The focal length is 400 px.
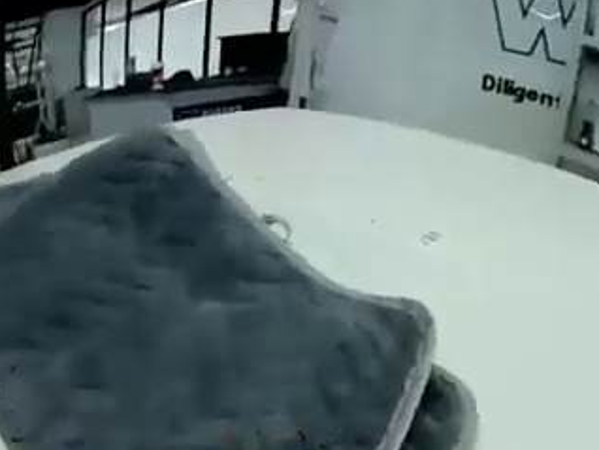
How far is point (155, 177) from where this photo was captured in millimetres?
209

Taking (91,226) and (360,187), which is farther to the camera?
(360,187)

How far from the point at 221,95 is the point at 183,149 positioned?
93.20 inches

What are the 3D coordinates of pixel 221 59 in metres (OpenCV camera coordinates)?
(-0.840, -1.766, 3.895)

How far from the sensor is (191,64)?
4.509 m

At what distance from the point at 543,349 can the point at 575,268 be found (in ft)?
0.479

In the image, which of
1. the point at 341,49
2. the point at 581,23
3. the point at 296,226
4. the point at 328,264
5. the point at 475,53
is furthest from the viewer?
the point at 341,49

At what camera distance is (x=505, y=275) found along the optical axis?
10.52 inches

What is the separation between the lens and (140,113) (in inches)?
91.58

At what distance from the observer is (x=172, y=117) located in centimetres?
217.3

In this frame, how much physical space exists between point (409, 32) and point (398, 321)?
2.656 m

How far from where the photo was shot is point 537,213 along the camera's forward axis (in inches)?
16.21

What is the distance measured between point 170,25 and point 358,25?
3.190 m

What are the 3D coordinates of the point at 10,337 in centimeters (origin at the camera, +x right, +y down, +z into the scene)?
(-13.4, 4.1, 14.1)

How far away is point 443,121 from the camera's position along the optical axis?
2.454 meters

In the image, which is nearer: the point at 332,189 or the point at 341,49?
the point at 332,189

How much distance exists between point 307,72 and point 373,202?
2346 millimetres

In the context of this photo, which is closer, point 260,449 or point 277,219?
point 260,449

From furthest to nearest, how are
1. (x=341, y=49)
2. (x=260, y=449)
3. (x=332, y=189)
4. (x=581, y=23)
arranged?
(x=341, y=49), (x=581, y=23), (x=332, y=189), (x=260, y=449)

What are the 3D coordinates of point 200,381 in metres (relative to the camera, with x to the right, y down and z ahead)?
(-0.042, 0.061, 0.150)

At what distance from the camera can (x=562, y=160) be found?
6.485 ft

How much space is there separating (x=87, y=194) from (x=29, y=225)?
3.6 centimetres

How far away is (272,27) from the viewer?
3692mm
